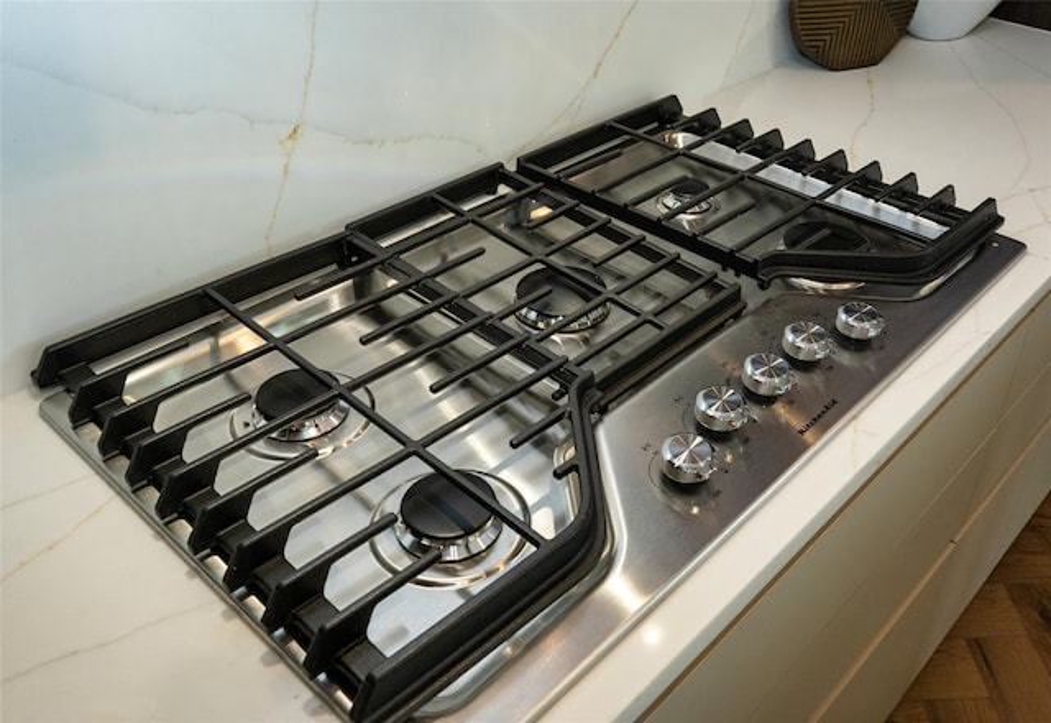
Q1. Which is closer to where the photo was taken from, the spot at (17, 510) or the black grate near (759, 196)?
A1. The spot at (17, 510).

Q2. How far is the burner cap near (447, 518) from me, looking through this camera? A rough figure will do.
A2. About 113 centimetres.

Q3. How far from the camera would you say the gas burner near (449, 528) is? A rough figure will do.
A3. About 112 centimetres.

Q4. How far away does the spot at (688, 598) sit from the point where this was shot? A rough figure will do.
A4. About 110 centimetres.

